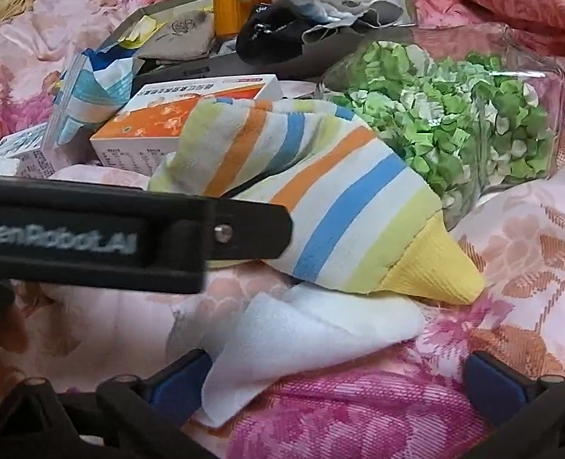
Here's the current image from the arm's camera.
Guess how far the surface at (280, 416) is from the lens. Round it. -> 6 inches
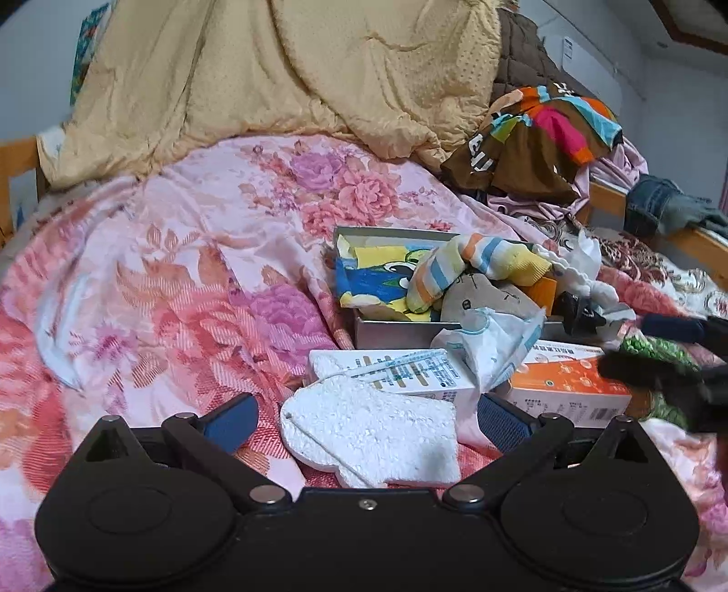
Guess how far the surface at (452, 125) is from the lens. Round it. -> 30 inches
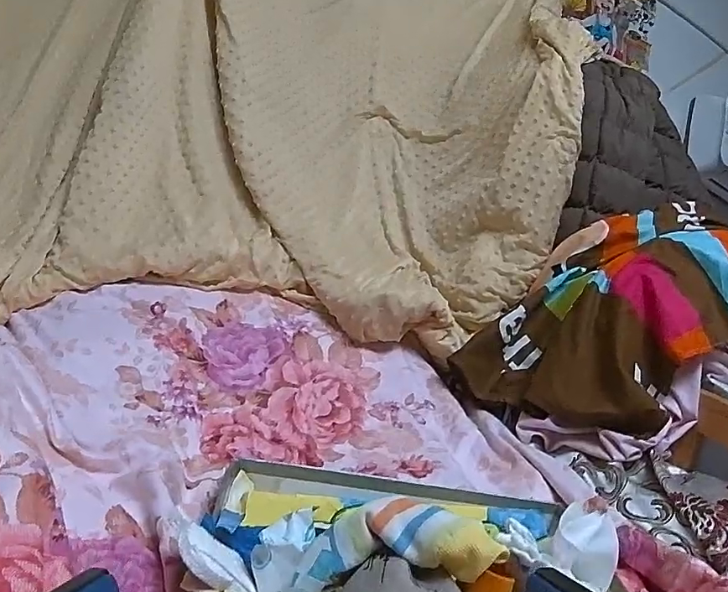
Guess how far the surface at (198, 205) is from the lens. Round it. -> 38 inches
